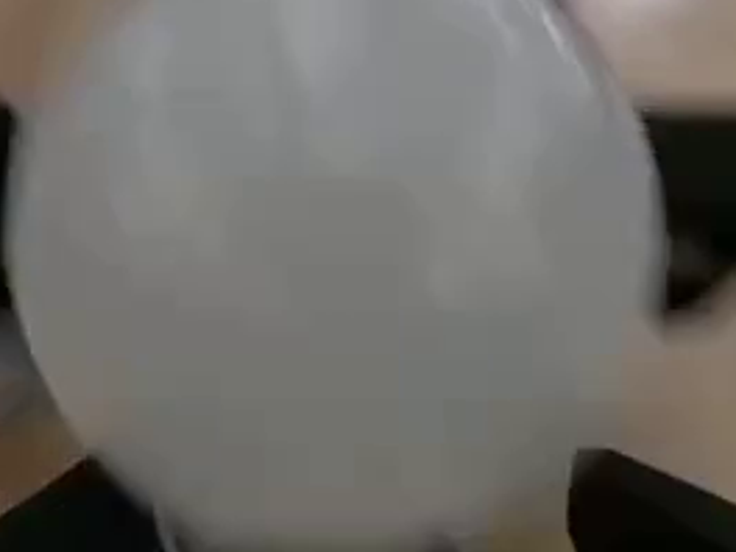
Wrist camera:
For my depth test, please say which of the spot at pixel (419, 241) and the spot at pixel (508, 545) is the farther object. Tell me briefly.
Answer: The spot at pixel (508, 545) lies farther out.
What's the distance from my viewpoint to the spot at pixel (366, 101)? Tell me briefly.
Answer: The spot at pixel (366, 101) sits about 76 mm away.
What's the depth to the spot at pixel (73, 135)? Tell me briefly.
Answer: Estimated at 77 mm.
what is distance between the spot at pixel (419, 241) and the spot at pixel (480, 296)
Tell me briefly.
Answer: About 7 mm, straight-line.
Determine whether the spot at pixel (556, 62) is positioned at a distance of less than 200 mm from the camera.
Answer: Yep
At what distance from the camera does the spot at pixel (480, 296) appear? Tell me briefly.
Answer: Roughly 77 mm.
